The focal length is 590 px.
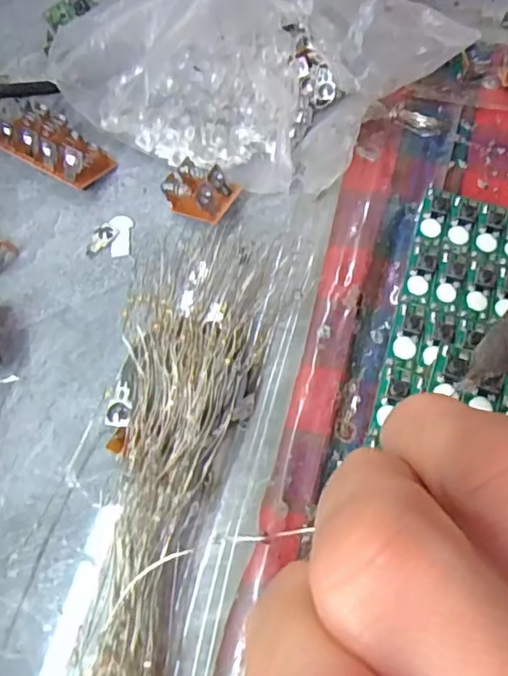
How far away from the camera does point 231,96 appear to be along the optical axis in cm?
23.5

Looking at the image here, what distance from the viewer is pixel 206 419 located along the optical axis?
18.0cm

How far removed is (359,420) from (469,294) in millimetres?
54

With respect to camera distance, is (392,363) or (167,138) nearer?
(392,363)

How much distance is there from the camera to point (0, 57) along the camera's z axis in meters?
0.254

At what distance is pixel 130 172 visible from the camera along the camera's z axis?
230 millimetres

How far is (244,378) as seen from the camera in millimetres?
186

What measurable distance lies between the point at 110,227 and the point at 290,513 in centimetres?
12.1

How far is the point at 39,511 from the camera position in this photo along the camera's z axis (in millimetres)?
187

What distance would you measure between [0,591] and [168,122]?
0.169 metres

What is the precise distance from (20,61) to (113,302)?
0.126m

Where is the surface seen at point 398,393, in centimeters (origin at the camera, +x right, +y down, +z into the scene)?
(4.2, 1.6, 17.1)

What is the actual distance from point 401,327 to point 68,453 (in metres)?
0.112

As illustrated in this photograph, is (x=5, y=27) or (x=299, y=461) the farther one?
(x=5, y=27)

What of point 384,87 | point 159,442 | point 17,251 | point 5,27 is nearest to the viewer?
point 159,442

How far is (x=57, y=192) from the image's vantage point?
228mm

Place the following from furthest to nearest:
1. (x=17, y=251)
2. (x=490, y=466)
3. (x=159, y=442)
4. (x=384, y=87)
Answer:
(x=17, y=251) > (x=384, y=87) > (x=159, y=442) > (x=490, y=466)

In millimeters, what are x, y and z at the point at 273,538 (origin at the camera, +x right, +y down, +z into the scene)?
(6, 57, 171)

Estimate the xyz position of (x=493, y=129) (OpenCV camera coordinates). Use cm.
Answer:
(9.5, -8.2, 22.2)

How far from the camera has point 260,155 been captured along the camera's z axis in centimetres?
22.6

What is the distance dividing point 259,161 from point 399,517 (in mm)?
185

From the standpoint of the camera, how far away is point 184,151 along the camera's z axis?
0.226m

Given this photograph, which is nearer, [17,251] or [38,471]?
[38,471]
